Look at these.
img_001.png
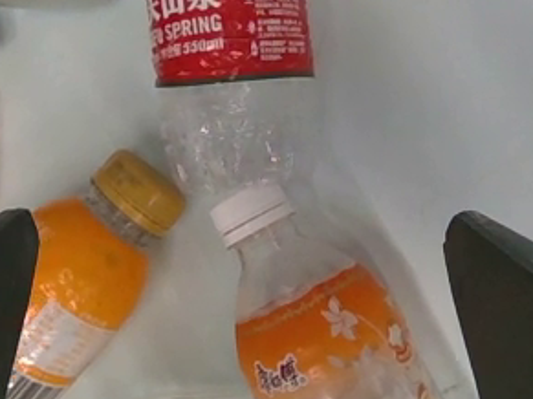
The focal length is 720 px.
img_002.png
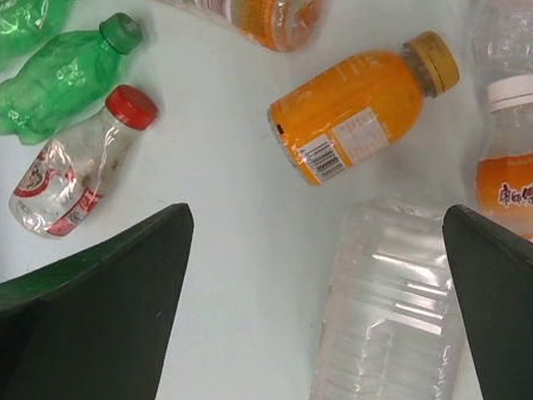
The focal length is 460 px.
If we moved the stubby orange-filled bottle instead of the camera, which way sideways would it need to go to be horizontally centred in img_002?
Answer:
Left.
